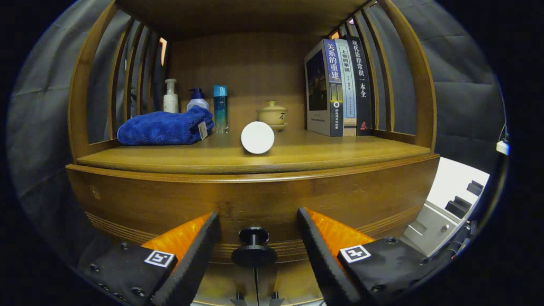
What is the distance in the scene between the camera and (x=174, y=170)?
147 millimetres

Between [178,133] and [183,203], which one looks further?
[178,133]

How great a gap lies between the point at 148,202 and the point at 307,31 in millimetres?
657

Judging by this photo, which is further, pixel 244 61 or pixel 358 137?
pixel 244 61

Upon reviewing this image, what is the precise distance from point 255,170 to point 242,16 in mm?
514

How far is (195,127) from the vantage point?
292 mm

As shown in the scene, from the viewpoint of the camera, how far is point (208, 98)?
1.585ft

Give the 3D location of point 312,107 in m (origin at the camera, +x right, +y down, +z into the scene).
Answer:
(0.109, -0.138, 0.438)

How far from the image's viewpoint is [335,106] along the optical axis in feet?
1.083

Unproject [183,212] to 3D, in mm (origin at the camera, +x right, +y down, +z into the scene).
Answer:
(-83, 67, 142)

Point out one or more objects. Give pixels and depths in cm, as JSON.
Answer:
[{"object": "drawer", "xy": [252, 201], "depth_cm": 14.7}]

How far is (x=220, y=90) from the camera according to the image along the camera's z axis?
442mm

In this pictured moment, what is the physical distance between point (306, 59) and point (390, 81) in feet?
0.862

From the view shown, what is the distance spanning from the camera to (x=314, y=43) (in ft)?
1.515

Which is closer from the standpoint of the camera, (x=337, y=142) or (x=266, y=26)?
(x=337, y=142)

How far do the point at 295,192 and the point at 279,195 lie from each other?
1.4 centimetres

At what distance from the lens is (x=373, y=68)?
29.4 centimetres

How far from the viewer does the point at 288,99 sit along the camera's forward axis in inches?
19.97
